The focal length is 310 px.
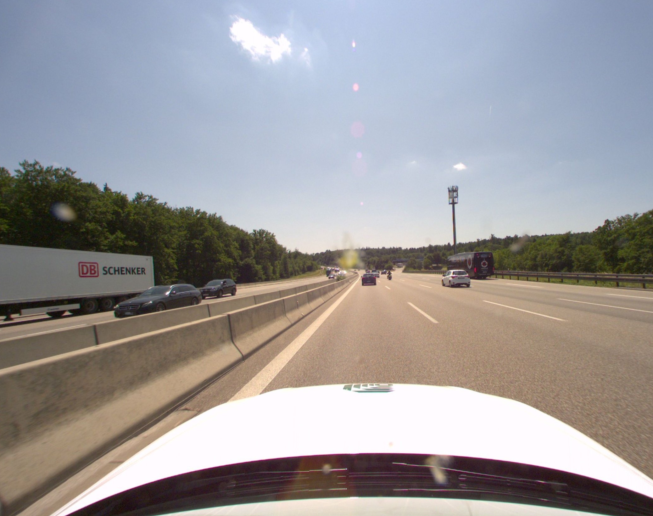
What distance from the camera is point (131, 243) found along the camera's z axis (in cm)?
6993

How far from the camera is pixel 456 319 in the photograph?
945 centimetres

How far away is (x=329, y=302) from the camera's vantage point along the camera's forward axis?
17.7 m

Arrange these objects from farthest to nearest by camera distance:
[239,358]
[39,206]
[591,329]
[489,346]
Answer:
[39,206] > [591,329] > [489,346] > [239,358]

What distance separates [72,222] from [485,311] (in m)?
66.2

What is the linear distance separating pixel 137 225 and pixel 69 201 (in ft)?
36.9

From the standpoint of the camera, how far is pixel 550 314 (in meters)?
9.71

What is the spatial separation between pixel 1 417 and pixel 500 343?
280 inches

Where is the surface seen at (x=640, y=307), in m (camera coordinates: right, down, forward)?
(12.11, 1.88, 10.26)

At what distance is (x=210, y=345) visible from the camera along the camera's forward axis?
15.9 ft

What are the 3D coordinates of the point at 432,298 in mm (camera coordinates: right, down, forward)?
(6403, 2380, 17401)

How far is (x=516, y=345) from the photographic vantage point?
5.85m

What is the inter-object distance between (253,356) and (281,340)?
162 centimetres

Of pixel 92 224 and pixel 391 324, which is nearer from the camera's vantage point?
pixel 391 324

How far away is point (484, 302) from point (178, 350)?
13797 mm

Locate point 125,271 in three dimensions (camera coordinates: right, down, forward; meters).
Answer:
(-14.43, 1.00, 24.37)

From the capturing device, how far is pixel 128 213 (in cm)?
6633

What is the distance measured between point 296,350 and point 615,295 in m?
18.1

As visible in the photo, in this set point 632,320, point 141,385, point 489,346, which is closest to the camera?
point 141,385

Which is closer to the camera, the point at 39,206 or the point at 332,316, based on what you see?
the point at 332,316

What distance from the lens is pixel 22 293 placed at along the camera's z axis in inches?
691

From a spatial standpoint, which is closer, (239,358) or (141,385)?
(141,385)

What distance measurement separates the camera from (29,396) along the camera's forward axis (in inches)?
96.3
